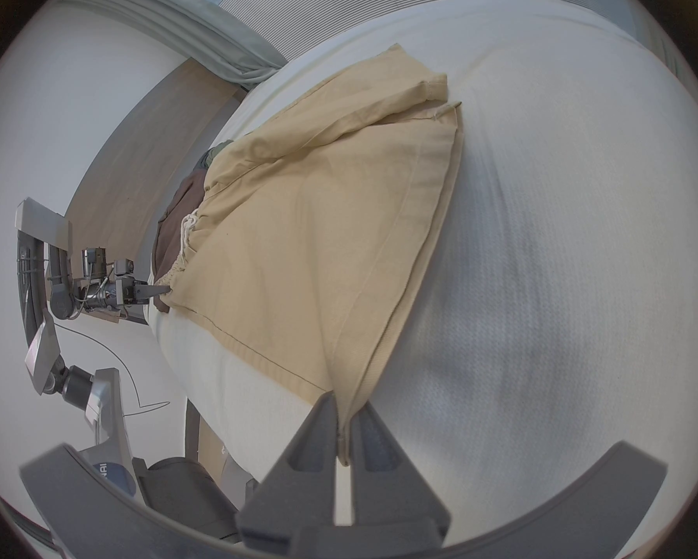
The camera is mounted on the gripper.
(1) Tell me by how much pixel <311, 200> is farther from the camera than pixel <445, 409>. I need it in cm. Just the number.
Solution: 7.7
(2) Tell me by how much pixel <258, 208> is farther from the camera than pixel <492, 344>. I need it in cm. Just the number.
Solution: 12.1
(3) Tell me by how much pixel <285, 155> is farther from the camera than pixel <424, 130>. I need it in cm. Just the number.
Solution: 7.7
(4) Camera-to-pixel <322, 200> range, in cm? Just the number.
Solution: 14.8
